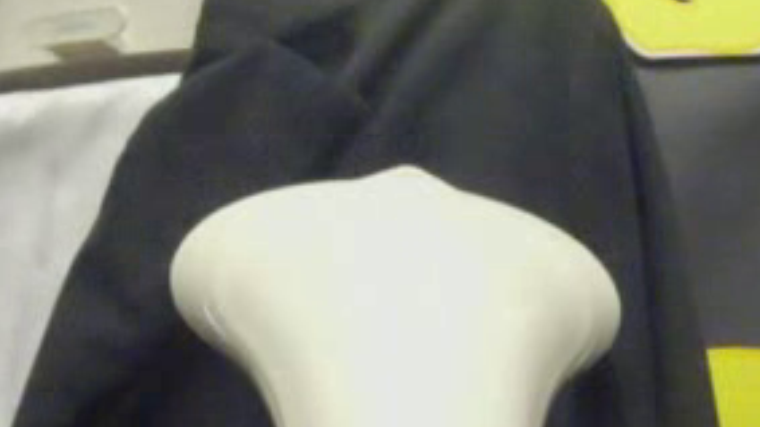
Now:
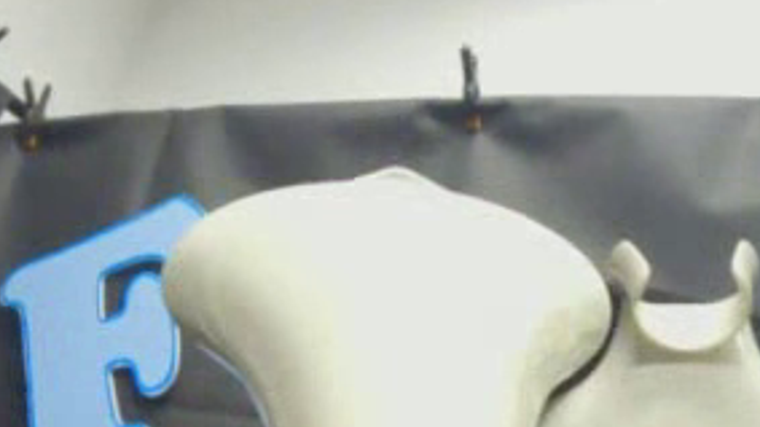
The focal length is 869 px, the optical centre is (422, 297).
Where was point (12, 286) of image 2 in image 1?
out of view
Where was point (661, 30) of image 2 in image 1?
out of view
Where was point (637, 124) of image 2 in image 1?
out of view
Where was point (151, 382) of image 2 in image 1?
out of view
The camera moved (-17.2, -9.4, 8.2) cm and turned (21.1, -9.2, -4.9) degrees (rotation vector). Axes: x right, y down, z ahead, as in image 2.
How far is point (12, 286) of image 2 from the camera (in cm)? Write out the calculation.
Same point in image 1: out of view, so can't triangulate
Estimated depth ≈ 85.9 cm
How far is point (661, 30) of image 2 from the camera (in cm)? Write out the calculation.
Same point in image 1: out of view, so can't triangulate
Estimated depth ≈ 134.0 cm
